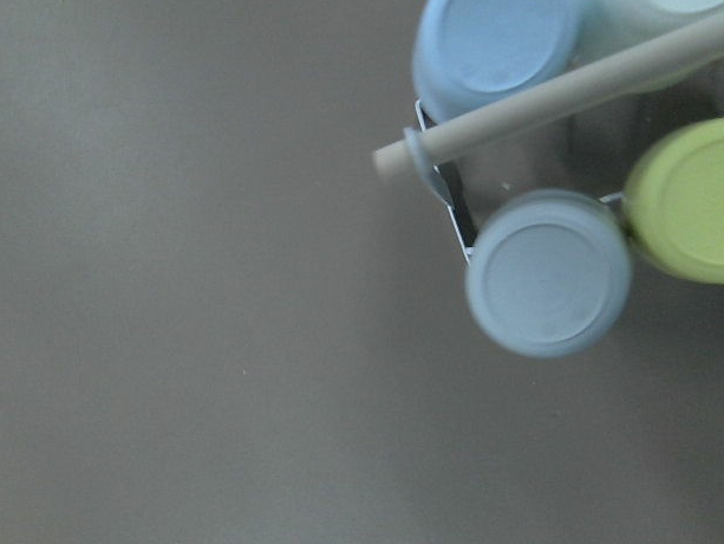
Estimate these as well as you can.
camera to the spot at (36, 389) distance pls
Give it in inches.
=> Around 17.2 inches.
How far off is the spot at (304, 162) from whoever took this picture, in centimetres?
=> Around 38.5 centimetres.
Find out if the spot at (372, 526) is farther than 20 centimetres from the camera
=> Yes.
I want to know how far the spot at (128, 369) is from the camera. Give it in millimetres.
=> Around 419 millimetres.
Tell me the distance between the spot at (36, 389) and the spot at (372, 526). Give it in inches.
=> Around 11.3 inches.
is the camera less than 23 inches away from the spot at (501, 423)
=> Yes.
